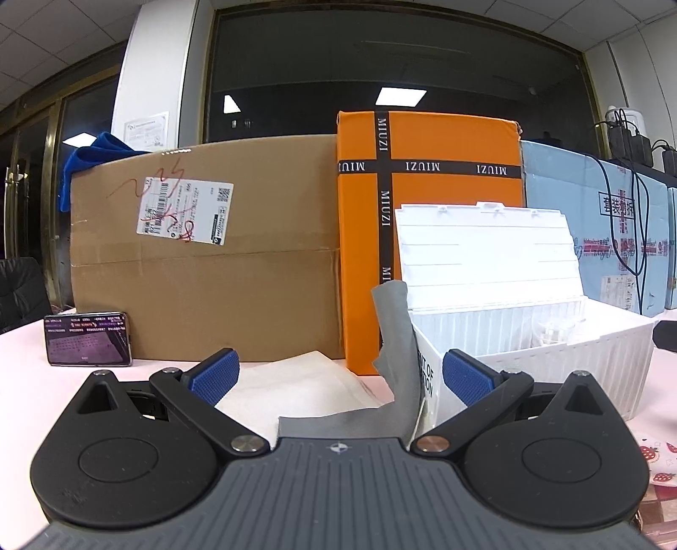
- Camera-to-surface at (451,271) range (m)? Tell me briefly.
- Looks like 0.276m.
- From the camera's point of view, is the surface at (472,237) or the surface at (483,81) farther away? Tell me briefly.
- I'd go with the surface at (483,81).
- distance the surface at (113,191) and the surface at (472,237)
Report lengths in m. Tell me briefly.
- About 0.449m apart.
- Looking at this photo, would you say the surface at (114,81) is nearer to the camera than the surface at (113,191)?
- No.
